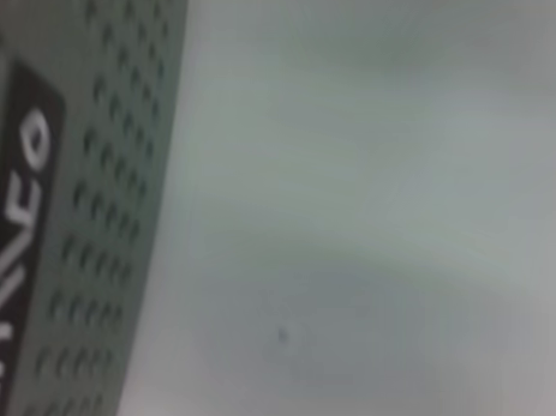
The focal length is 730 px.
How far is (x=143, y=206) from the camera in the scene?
180 mm

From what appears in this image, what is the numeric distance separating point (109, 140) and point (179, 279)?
2.83 inches

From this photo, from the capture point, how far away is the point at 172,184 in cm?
21.4

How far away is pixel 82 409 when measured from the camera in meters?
0.157

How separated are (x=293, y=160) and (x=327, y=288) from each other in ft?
0.127

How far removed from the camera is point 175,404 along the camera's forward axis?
204 mm

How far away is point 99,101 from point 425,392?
120 millimetres

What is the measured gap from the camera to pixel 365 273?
0.682ft

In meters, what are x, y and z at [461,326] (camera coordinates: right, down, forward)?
(0.051, 0.033, 0.204)

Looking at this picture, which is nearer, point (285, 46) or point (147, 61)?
point (147, 61)

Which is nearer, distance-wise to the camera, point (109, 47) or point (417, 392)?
point (109, 47)

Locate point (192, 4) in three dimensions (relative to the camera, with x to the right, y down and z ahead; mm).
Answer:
(-26, -62, 223)

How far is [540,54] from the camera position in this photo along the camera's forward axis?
21.6cm

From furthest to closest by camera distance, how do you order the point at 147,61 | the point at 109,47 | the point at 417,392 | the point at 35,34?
1. the point at 417,392
2. the point at 147,61
3. the point at 109,47
4. the point at 35,34

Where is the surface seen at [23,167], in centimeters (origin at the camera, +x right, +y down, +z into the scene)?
(-3.8, -0.6, 10.9)

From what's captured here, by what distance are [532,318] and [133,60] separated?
0.419 feet

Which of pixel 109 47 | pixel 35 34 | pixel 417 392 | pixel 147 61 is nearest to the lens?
pixel 35 34

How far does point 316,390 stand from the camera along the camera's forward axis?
20.3 cm

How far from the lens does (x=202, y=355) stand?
0.676 ft

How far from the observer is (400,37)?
0.719ft

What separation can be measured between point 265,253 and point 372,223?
32mm

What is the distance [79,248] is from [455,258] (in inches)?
4.41

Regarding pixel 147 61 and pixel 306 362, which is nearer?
pixel 147 61
